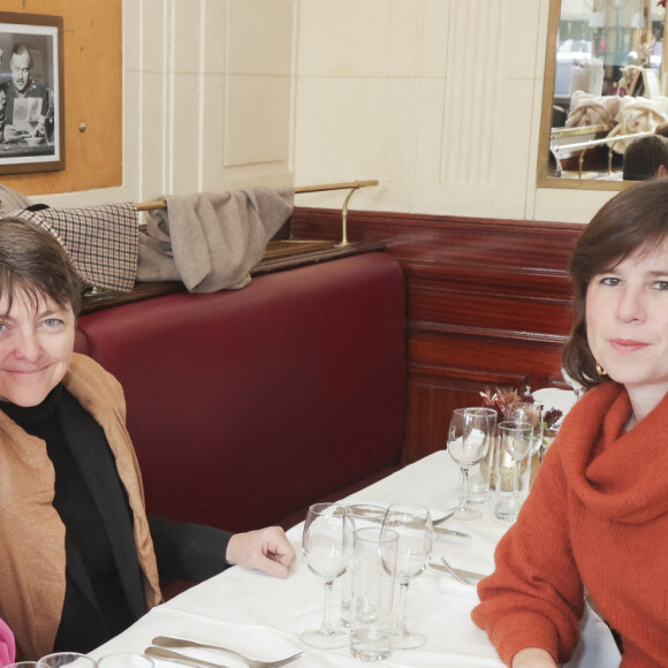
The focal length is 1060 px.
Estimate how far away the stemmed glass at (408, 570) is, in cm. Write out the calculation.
Opposite edges: (407, 505), (407, 649)
True size ≈ 20.6 cm
Size in pixels = 649 − 505 = 144 px
Depth = focal length × true size / size in pixels = 1060 × 20.6 / 144 = 151.6 cm
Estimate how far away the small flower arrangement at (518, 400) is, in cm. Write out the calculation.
Opposite edges: (480, 396), (562, 416)
True size ≈ 18.1 cm
Size in pixels = √((562 − 480)² + (416 − 396)²) = 84 px
Depth = focal length × true size / size in pixels = 1060 × 18.1 / 84 = 228.4 cm
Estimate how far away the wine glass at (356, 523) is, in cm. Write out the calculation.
Opposite edges: (352, 504), (348, 627)
True size ≈ 20.4 cm
Size in pixels = √((352 − 348)² + (627 − 504)²) = 123 px
Depth = focal length × true size / size in pixels = 1060 × 20.4 / 123 = 175.8 cm
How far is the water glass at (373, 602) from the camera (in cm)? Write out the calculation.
Opposite edges: (376, 527), (368, 660)
True size ≈ 18.0 cm
Size in pixels = √((376 − 368)² + (660 − 527)²) = 133 px
Depth = focal length × true size / size in pixels = 1060 × 18.0 / 133 = 143.5 cm
